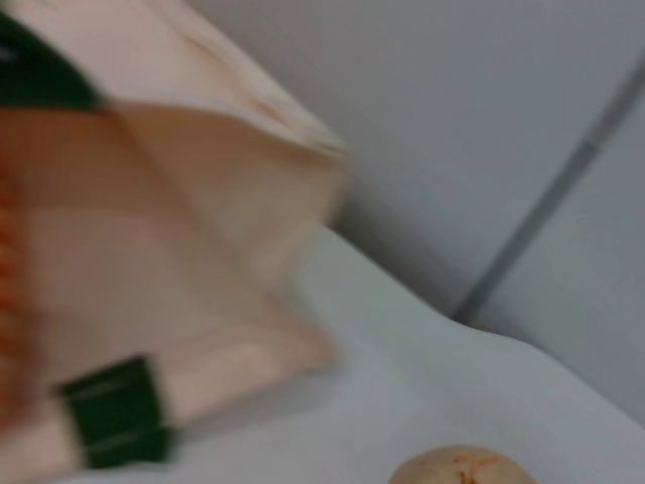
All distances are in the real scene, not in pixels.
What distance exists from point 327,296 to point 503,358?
0.094m

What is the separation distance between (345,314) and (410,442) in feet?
0.224

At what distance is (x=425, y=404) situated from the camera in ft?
0.926

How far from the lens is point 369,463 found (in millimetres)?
259

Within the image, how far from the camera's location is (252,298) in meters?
0.300

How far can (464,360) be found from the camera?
0.302m

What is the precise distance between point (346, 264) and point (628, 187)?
0.139 m

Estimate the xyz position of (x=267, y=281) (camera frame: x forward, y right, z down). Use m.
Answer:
(0.309, -0.031, 0.020)

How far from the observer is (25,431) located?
23.8 cm

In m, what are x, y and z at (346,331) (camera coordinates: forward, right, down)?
(0.298, 0.008, 0.043)

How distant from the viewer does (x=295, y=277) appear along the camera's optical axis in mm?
314

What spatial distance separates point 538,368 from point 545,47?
15.6cm

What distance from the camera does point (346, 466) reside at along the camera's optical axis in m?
0.256

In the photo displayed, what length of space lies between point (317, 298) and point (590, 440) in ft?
0.479

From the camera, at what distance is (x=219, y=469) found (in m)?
0.244

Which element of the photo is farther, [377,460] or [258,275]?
[258,275]

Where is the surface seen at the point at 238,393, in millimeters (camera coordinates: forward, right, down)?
(266, -39, 65)

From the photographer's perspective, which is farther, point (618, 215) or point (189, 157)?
point (189, 157)

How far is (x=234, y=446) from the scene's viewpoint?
0.251 m
